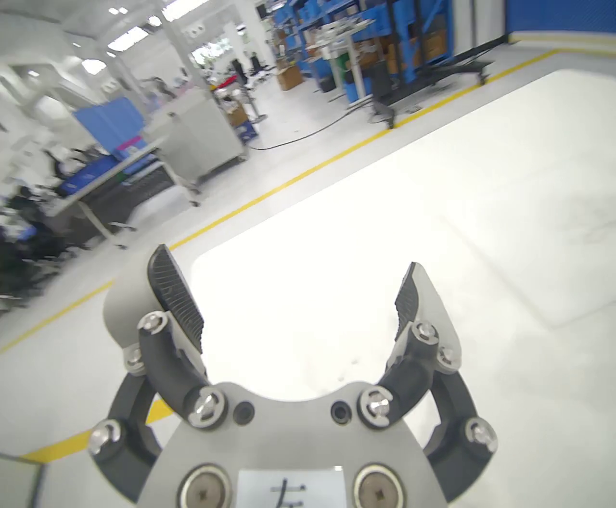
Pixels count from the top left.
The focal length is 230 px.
| sensor-to-pixel 261,351 distance | 0.3 m |
| sensor-to-pixel 367,62 distance | 2.5 m |
| sensor-to-pixel 219,216 distance | 2.2 m |
| sensor-to-pixel 263,46 distance | 5.8 m |
| sensor-to-pixel 188,327 distance | 0.1 m |
